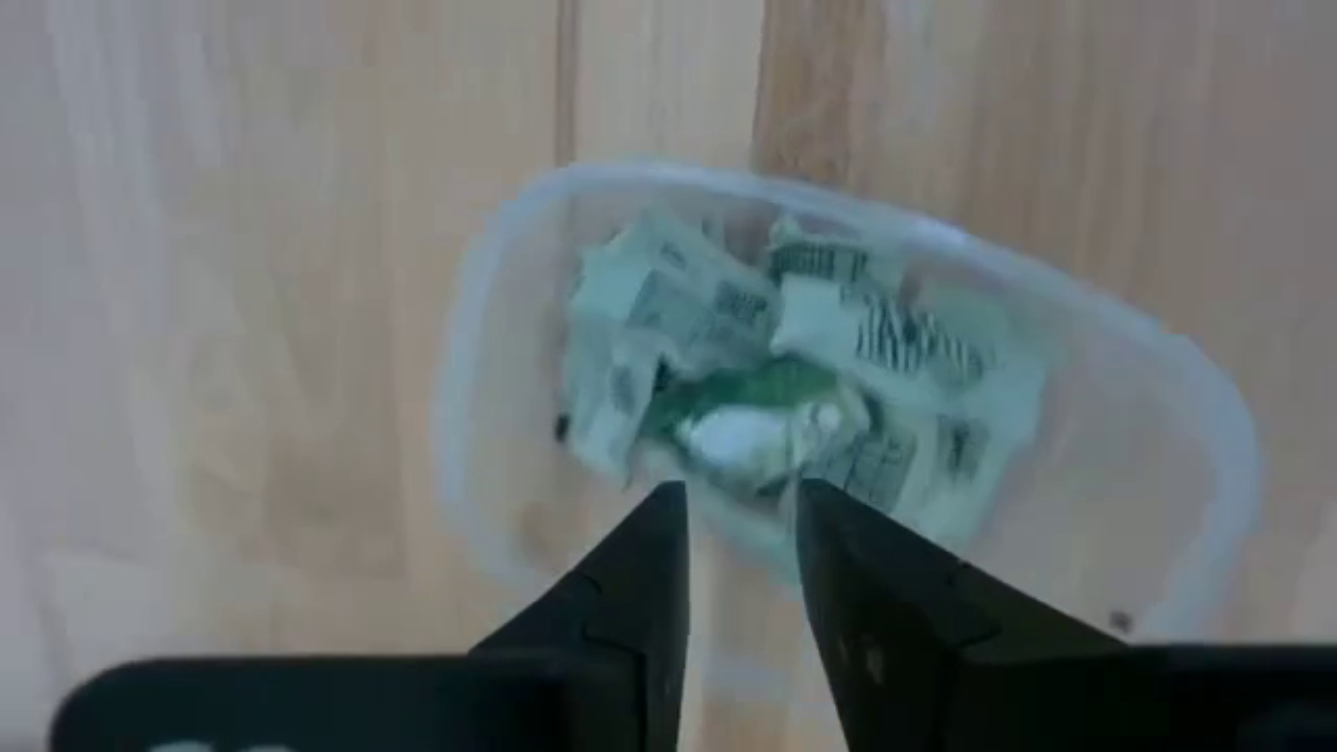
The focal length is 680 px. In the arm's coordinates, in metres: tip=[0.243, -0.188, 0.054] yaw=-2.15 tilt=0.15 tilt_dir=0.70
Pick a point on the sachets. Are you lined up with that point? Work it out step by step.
Sachets: at (838, 333)
Going straight down, the gripper lands at: (747, 420)
Gap right in the image: about 0.018 m
Gap up in the image: about 0.018 m
Image right, in the arm's axes = (cos(yaw), sin(yaw)) = (cos(-2.15), sin(-2.15)) = (-0.547, -0.837)
Image up, in the arm's axes = (-sin(yaw), cos(yaw)) = (0.837, -0.547)
Move = gap right * image right + gap up * image up = 0.018 * (-0.547, -0.837) + 0.018 * (0.837, -0.547) = (0.005, -0.025) m
Goal = tip + move = (0.243, -0.188) + (0.005, -0.025) = (0.248, -0.213) m
Length of the move = sqrt(0.005^2 + (-0.025)^2) = 0.025 m
Lined up (within 0.02 m)? 0.025 >= 0.02, so no
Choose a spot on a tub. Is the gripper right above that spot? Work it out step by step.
Tub: at (485, 314)
Going straight down, the gripper lands at: (747, 420)
Gap right in the image: about -0.070 m
Gap up in the image: about 0.015 m
Image right, in the arm's axes = (cos(yaw), sin(yaw)) = (cos(-2.15), sin(-2.15)) = (-0.547, -0.837)
Image up, in the arm's axes = (-sin(yaw), cos(yaw)) = (0.837, -0.547)
Move = gap right * image right + gap up * image up = -0.070 * (-0.547, -0.837) + 0.015 * (0.837, -0.547) = (0.051, 0.050) m
Goal = tip + move = (0.243, -0.188) + (0.051, 0.050) = (0.294, -0.138) m
Length of the move = sqrt(0.051^2 + 0.050^2) = 0.071 m
Lined up (within 0.02 m)? 0.071 >= 0.02, so no
